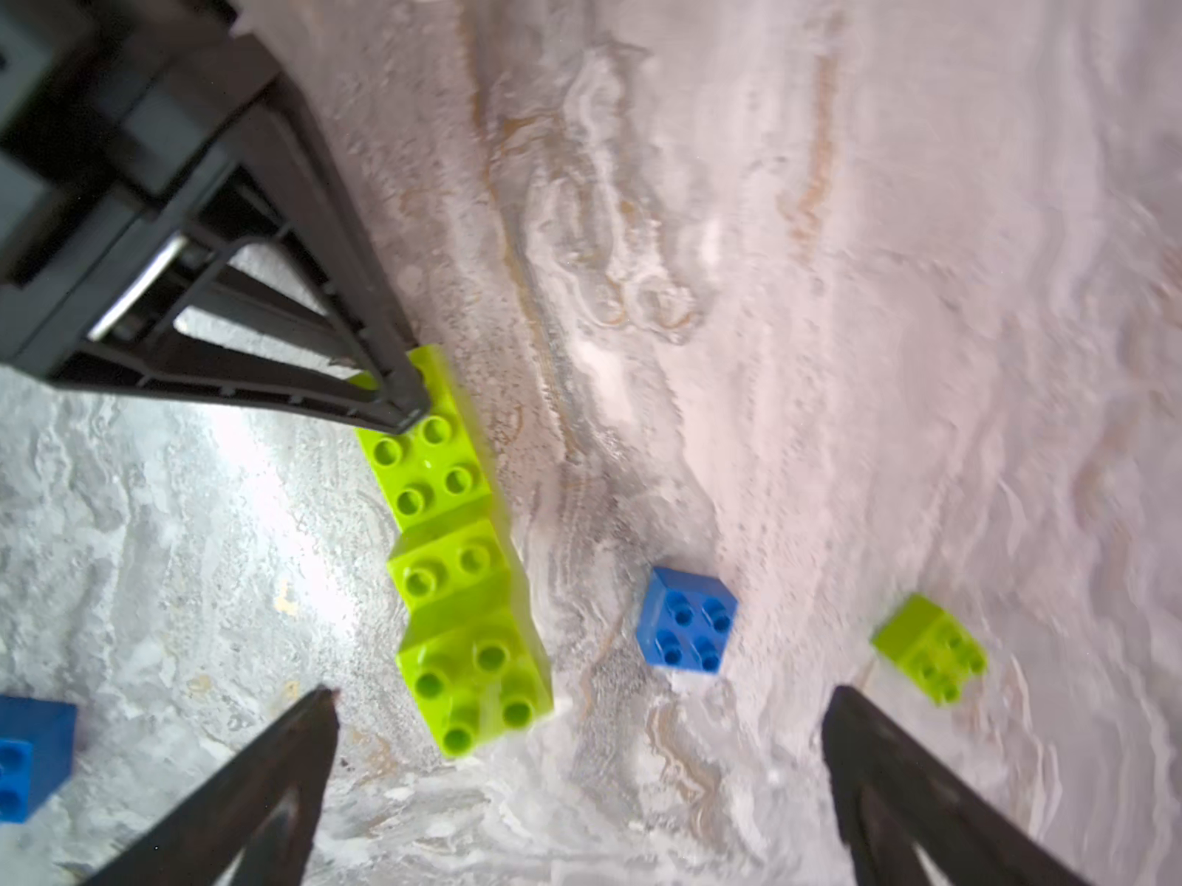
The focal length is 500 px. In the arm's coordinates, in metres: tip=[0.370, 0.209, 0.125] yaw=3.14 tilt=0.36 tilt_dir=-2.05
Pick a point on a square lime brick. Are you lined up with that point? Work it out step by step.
Square lime brick: pixel (476, 669)
Where the gripper would land: (529, 522)
Gap right in the picture: about -0.020 m
Gap up in the picture: about -0.008 m
Picture right, in the arm's axes = (cos(yaw), sin(yaw)) = (cos(3.14), sin(3.14)) = (-1.000, 0.002)
Picture up, in the arm's axes = (-sin(yaw), cos(yaw)) = (-0.002, -1.000)
Move = gap right * picture right + gap up * picture up = -0.020 * (-1.000, 0.002) + (-0.008) * (-0.002, -1.000) = (0.020, 0.008) m
New position = tip + move = (0.370, 0.209) + (0.020, 0.008) = (0.390, 0.217) m
Length of the move = sqrt(0.020^2 + 0.008^2) = 0.022 m
Lined up (within 0.02 m)? 0.022 >= 0.02, so no
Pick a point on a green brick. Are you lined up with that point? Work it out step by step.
Green brick: pixel (923, 638)
Where the gripper would land: (529, 522)
Gap right in the picture: about 0.169 m
Gap up in the picture: about -0.049 m
Picture right, in the arm's axes = (cos(yaw), sin(yaw)) = (cos(3.14), sin(3.14)) = (-1.000, 0.002)
Picture up, in the arm's axes = (-sin(yaw), cos(yaw)) = (-0.002, -1.000)
Move = gap right * picture right + gap up * picture up = 0.169 * (-1.000, 0.002) + (-0.049) * (-0.002, -1.000) = (-0.169, 0.049) m
New position = tip + move = (0.370, 0.209) + (-0.169, 0.049) = (0.201, 0.258) m
Length of the move = sqrt((-0.169)^2 + 0.049^2) = 0.176 m
Lined up (within 0.02 m)? 0.176 >= 0.02, so no
